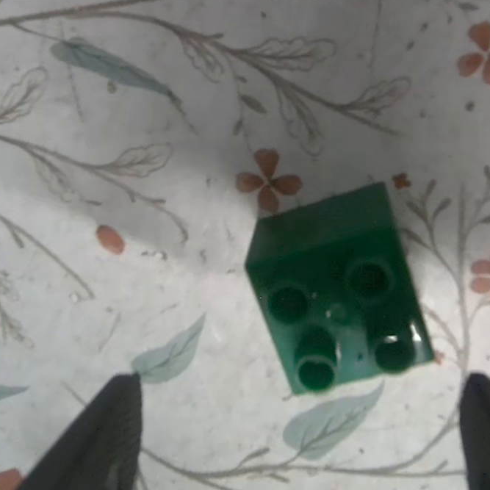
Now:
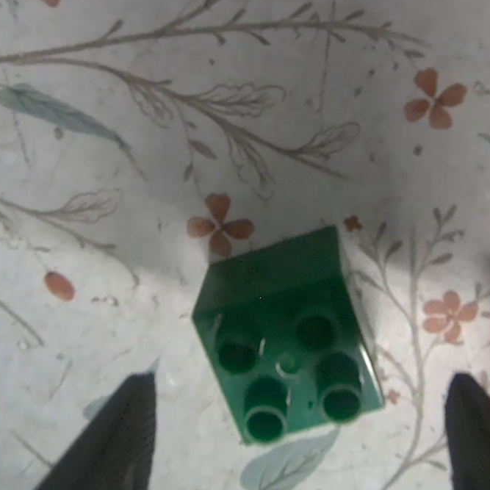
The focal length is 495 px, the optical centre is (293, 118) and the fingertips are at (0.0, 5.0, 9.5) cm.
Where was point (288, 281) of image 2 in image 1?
[336, 236]
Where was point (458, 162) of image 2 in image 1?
out of view
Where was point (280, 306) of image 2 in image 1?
[329, 259]
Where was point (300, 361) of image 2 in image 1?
[351, 312]
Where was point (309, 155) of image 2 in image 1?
[359, 110]
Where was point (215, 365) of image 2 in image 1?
[266, 315]
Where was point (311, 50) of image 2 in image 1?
[363, 3]
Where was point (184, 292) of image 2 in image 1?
[232, 247]
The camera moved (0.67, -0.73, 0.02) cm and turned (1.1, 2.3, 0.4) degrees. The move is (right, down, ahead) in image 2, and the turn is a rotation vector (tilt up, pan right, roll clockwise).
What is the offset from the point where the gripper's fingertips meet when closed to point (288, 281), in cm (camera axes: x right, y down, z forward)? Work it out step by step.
In image 1: (336, 236)
Lens distortion: small
With the camera's turn undone = (336, 236) rotated by (-1.1, -2.3, -0.4) degrees = (317, 246)
Parallax in y = 246 - 281 = -35 px
Pixels from centre = 246 - 118 = 128 px
Depth = (focal length × move down - pixels from centre × move ahead) / parallax = (495 × (-0.73) - 128 × 0.02) / (-35) = (-361.35 - 2.56) / (-35) = -363.91 / (-35) = 10.4 cm
Right of the camera ≈ -0.1 cm
Down from the camera ≈ 3.2 cm
Offset = (right, down, depth) - fingertips = (-0.1, 3.2, 10.4) - (0.0, 5.0, 9.5) = (-0.1, -1.8, 0.9) cm
Between the fingers? no
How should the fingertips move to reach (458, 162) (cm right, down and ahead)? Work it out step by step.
In image 1: out of view, so can't triangulate
Depth ≈ 10.9 cm
Right of the camera = (x - centre x) × depth / focal length = (458 - 293) × 10.9 / 495 = 3.6 cm
Down from the camera = (y - centre y) × depth / focal length = (162 - 118) × 10.9 / 495 = 1.0 cm
Offset = (right, down, depth) - fingertips = (3.6, 1.0, 10.9) - (0.0, 5.0, 9.5) = (3.6, -4.0, 1.4) cm
Between the fingers? no
